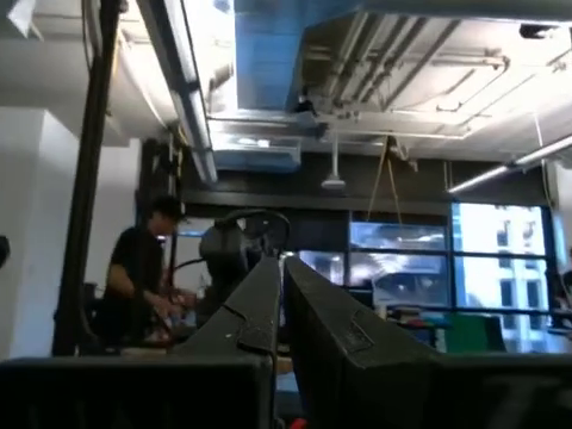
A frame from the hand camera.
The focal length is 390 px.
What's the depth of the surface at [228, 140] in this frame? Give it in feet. 13.5 ft.
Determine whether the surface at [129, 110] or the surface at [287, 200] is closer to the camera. The surface at [129, 110].
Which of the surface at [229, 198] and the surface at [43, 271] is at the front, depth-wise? The surface at [43, 271].
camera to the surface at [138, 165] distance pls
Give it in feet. 13.9 ft.
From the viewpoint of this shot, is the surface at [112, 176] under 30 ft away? Yes.
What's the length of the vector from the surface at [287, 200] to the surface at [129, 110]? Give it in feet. 6.8 ft.
